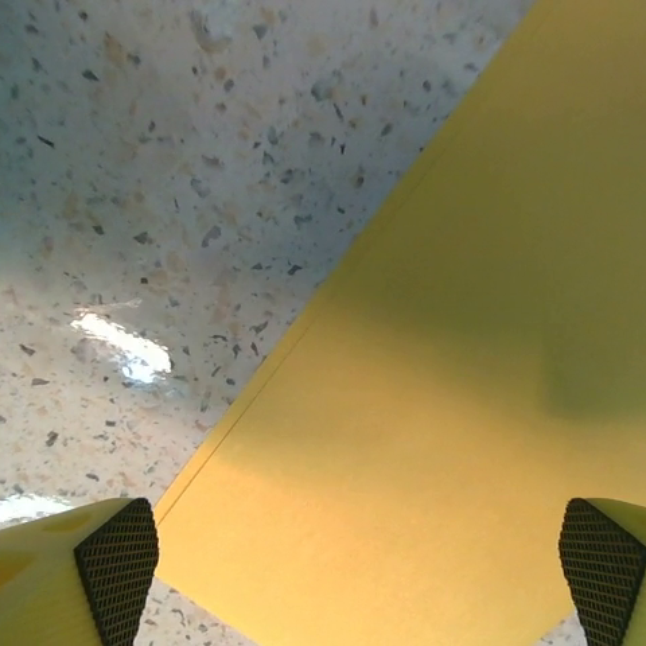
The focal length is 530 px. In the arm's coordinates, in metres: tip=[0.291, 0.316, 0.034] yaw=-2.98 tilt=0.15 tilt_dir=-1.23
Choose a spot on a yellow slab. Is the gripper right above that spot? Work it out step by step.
Yellow slab: at (547, 329)
Where the gripper would land: (360, 449)
Error right in the picture ≈ 0.038 m
Error up in the picture ≈ 0.028 m
Picture right, in the arm's axes = (cos(yaw), sin(yaw)) = (cos(-2.98), sin(-2.98)) = (-0.987, -0.161)
Picture up, in the arm's axes = (-sin(yaw), cos(yaw)) = (0.161, -0.987)
Move = error right × picture right + error up × picture up = 0.038 × (-0.987, -0.161) + 0.028 × (0.161, -0.987) = (-0.033, -0.034) m
Target = tip + move = (0.291, 0.316) + (-0.033, -0.034) = (0.258, 0.282) m
Length of the move = √((-0.033)² + (-0.034)²) = 0.047 m
Lined up (within 0.02 m)? 0.047 ≥ 0.02, so no
